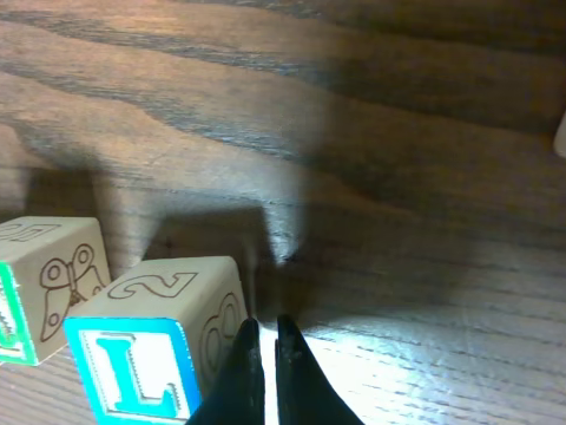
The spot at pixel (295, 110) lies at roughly 8 cm from the camera.
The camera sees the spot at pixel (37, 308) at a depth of 9 cm.
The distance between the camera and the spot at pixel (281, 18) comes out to 8 cm.
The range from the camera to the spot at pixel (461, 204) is 8 cm.
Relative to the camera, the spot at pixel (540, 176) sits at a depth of 8 cm.
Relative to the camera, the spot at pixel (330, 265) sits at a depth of 9 cm.
